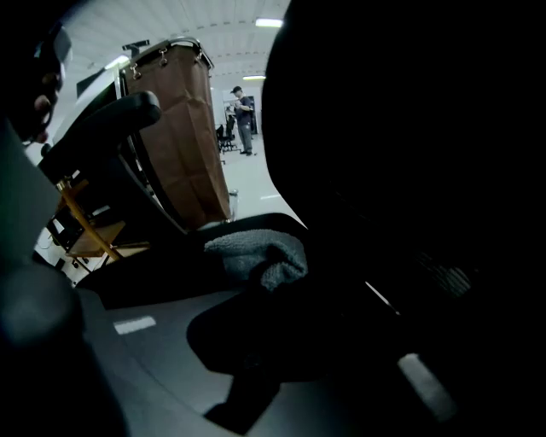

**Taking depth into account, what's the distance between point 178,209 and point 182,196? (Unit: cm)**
7.4 centimetres

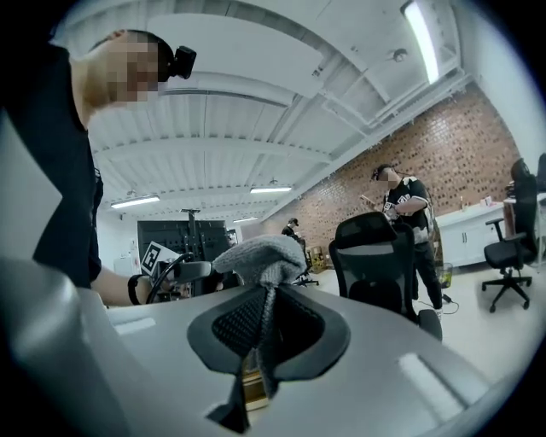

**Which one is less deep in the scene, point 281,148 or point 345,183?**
point 281,148

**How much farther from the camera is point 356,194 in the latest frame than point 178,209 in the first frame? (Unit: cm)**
192.1 centimetres

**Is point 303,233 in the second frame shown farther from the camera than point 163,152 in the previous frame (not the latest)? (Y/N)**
Y

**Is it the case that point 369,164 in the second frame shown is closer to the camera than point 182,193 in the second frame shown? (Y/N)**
Y

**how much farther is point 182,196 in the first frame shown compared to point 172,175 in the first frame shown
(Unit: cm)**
7.6 centimetres

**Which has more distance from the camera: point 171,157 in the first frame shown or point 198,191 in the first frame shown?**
point 198,191 in the first frame shown

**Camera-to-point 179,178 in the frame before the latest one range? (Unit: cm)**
51.2 centimetres

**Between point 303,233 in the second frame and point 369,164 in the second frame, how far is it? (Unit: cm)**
279.0 centimetres

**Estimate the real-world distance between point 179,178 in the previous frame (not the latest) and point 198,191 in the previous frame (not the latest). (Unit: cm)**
11.1 centimetres

